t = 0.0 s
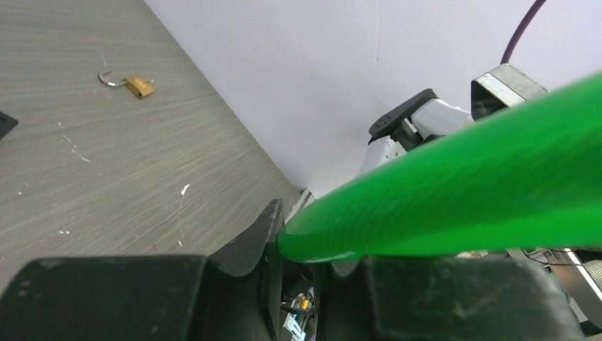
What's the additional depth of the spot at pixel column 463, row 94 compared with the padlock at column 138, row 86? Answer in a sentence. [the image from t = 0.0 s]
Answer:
Relative to the camera, the spot at pixel column 463, row 94 is deeper than the padlock at column 138, row 86 by 5.2 inches.
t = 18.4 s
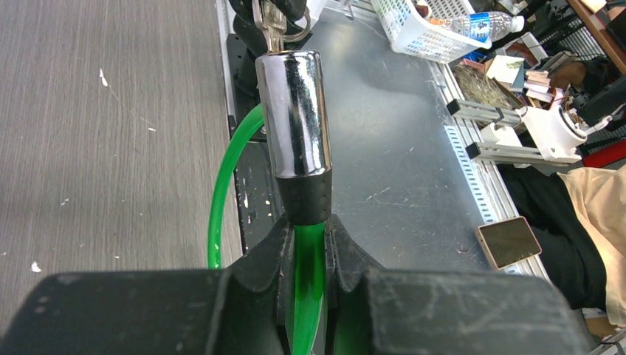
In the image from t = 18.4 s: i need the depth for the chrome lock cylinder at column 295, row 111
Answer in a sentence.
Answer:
The camera sees the chrome lock cylinder at column 295, row 111 at a depth of 3.9 inches.
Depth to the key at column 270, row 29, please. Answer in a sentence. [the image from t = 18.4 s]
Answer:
The key at column 270, row 29 lies at roughly 4.1 inches from the camera.
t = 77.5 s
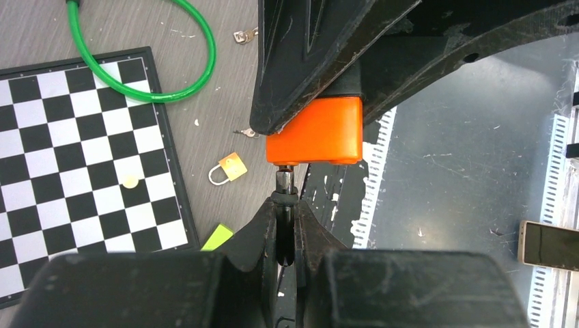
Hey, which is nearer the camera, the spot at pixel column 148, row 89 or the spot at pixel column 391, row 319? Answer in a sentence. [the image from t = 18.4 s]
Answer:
In the depth comparison of the spot at pixel column 148, row 89 and the spot at pixel column 391, row 319, the closer one is the spot at pixel column 391, row 319.
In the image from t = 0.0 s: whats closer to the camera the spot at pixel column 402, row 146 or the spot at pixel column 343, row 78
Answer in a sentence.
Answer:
Of the spot at pixel column 402, row 146 and the spot at pixel column 343, row 78, the camera is closer to the spot at pixel column 402, row 146.
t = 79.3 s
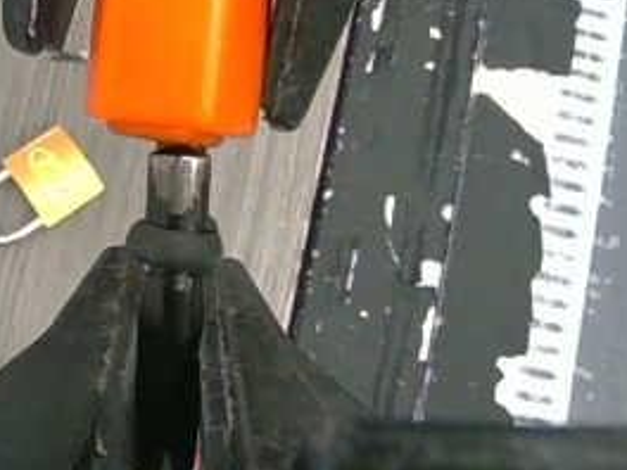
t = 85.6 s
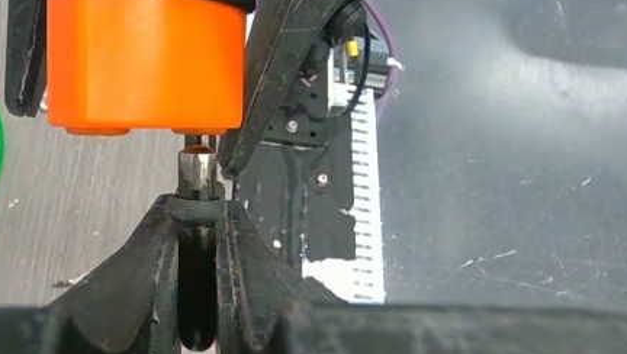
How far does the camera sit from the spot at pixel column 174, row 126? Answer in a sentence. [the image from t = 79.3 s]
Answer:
The distance between the lens and the spot at pixel column 174, row 126 is 4.1 inches.
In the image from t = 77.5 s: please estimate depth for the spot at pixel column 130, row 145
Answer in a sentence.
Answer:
The depth of the spot at pixel column 130, row 145 is 16.8 inches.
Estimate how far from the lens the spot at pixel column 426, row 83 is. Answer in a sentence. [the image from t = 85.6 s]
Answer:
The spot at pixel column 426, row 83 sits 25.3 inches from the camera.
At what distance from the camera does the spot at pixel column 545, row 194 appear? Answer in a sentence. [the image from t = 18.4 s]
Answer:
The distance from the camera to the spot at pixel column 545, row 194 is 32.3 inches.
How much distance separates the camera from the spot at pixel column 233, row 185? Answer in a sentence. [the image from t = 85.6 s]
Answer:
The range from the camera to the spot at pixel column 233, row 185 is 21.2 inches.
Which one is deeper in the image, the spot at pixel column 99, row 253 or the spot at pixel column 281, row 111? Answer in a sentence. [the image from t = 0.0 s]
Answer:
Looking at the spot at pixel column 281, row 111 and the spot at pixel column 99, row 253, the one further back is the spot at pixel column 281, row 111.
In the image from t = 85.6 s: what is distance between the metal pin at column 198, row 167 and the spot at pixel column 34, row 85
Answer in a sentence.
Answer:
The estimated distance from the spot at pixel column 34, row 85 to the metal pin at column 198, row 167 is 1.6 inches.
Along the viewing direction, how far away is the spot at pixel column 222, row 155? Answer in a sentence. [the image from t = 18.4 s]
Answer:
The distance from the camera to the spot at pixel column 222, row 155 is 16.6 inches.
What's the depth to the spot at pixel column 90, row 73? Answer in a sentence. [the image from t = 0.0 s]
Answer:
The distance from the camera to the spot at pixel column 90, row 73 is 16.9 inches.
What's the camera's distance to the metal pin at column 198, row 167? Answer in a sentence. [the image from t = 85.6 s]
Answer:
The estimated depth of the metal pin at column 198, row 167 from the camera is 5.1 inches.
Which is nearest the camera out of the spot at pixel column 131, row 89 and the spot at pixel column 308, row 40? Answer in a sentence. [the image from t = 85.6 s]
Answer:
Of the spot at pixel column 131, row 89 and the spot at pixel column 308, row 40, the one in front from the camera's view is the spot at pixel column 131, row 89.
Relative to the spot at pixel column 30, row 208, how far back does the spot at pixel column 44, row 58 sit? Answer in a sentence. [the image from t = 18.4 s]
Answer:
The depth offset of the spot at pixel column 44, row 58 relative to the spot at pixel column 30, row 208 is 2.7 inches.
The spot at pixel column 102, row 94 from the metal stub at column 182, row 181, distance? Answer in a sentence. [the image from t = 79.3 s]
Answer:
The estimated distance from the metal stub at column 182, row 181 to the spot at pixel column 102, row 94 is 0.9 inches.
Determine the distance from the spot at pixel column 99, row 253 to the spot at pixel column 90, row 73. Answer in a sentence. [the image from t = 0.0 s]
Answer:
The segment joining the spot at pixel column 99, row 253 and the spot at pixel column 90, row 73 has a length of 10.7 inches.
